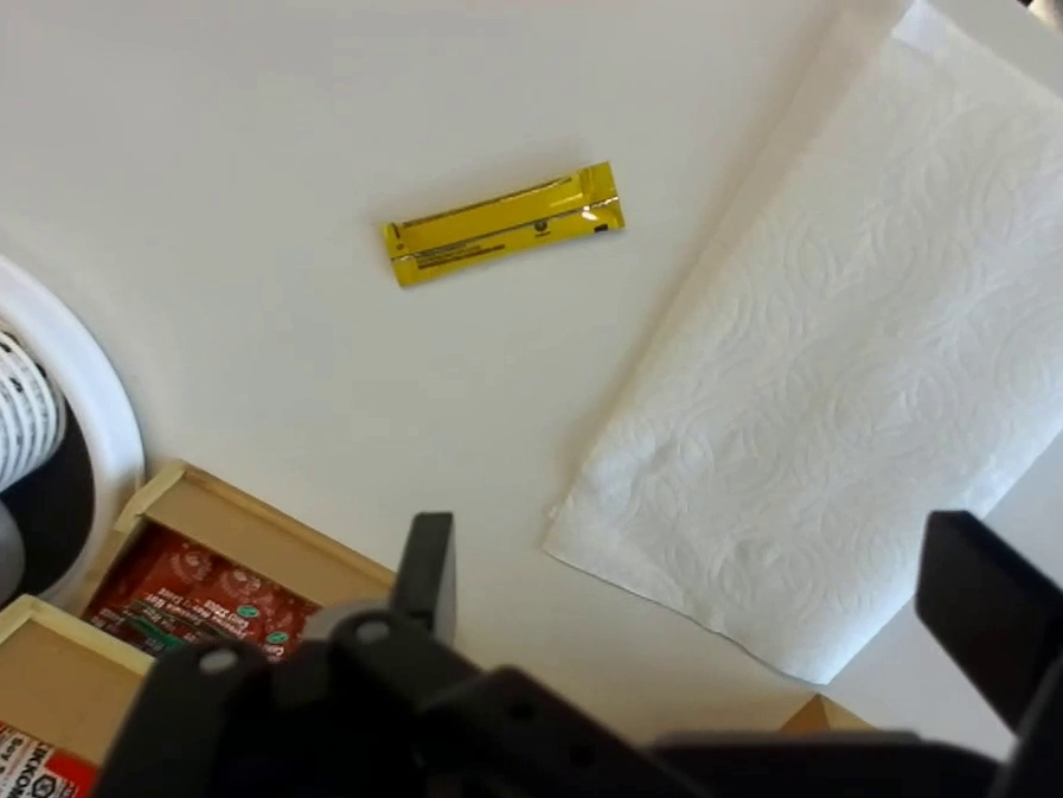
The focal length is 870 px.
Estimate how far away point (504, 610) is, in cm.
47.1
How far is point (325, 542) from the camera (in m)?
0.465
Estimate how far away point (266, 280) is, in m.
0.416
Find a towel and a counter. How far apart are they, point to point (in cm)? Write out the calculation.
Towel: at (891, 391), depth ≈ 39.5 cm
Counter: at (263, 108), depth ≈ 38.7 cm
Offset across the image ≈ 31.0 cm
Depth offset = 39.5 − 38.7 = 0.8 cm
Total distance = √(offset across the image² + depth offset²) = √(31.0² + 0.8²) = 31.0 cm
